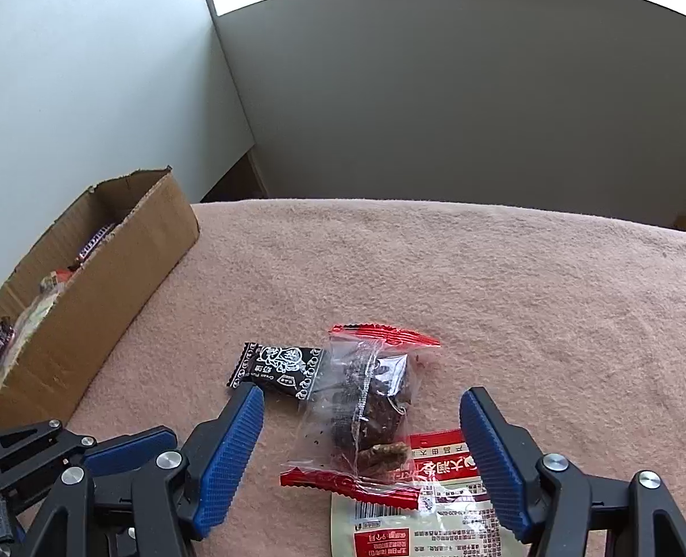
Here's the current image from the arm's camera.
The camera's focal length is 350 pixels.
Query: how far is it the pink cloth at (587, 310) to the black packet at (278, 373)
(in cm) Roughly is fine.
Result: 17 cm.
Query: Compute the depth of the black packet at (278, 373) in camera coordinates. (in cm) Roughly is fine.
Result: 16 cm.
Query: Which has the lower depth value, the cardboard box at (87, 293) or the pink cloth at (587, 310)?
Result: The pink cloth.
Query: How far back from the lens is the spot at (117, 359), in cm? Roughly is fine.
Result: 20 cm.
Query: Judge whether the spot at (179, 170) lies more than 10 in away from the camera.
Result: Yes.
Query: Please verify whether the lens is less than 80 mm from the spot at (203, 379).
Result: No.
